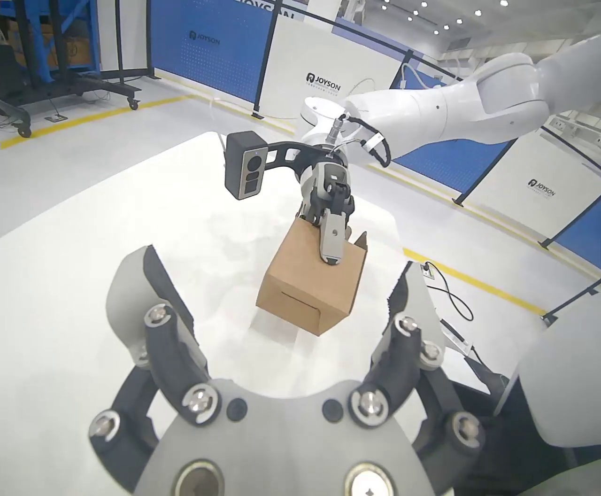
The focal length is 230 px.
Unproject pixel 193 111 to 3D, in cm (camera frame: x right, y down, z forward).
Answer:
(-103.3, -155.9, 241.9)

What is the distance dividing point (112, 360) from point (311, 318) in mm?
195

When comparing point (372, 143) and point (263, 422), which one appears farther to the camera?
point (372, 143)

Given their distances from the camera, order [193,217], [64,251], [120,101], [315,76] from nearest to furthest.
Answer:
[64,251] < [193,217] < [120,101] < [315,76]

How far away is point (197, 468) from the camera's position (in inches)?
1.81

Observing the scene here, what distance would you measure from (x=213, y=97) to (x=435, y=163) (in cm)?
298.2

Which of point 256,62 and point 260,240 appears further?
point 256,62

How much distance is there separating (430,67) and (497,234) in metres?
2.042

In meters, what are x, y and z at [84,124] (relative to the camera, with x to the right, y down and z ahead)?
(-1.537, -0.968, 1.588)

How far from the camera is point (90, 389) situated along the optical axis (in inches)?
7.23

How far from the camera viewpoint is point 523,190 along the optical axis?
2.621 meters

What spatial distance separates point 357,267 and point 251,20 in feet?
10.818

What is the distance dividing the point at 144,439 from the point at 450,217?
313.2 cm

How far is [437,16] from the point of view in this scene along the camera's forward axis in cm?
366.6

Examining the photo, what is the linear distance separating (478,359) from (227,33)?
3738 millimetres

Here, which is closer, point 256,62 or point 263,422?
point 263,422

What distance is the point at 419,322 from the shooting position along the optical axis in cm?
8.7

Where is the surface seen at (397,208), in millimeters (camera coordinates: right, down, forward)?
(1114, -437, 2240)

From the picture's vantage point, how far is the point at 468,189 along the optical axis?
2.839m

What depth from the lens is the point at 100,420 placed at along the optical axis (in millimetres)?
63

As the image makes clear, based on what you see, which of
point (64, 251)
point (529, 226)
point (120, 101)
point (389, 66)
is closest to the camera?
point (64, 251)

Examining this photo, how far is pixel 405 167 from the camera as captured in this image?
9.554ft

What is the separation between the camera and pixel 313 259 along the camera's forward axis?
0.693 ft
